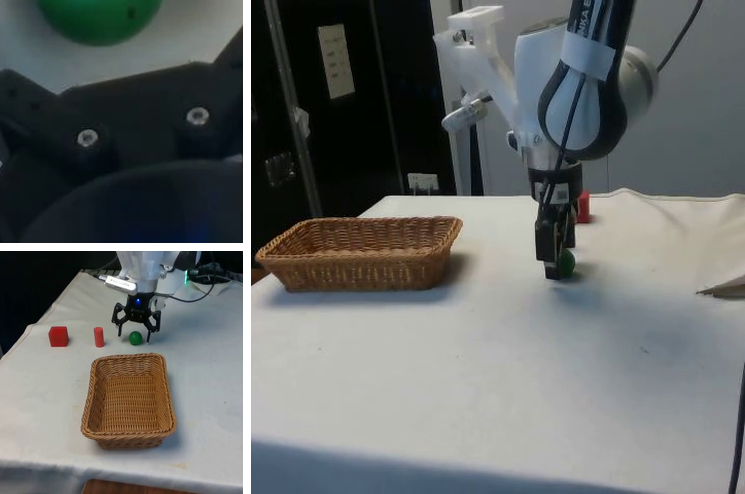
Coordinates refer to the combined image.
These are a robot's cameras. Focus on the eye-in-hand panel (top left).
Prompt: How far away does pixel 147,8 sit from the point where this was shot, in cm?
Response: approximately 23.3cm

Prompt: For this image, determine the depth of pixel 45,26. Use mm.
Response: approximately 274mm

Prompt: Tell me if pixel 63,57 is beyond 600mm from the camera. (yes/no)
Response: no

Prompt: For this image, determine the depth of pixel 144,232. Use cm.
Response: approximately 11.6cm

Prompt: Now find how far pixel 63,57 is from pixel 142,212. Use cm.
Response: approximately 17.2cm

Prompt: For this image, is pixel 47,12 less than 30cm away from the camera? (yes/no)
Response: yes

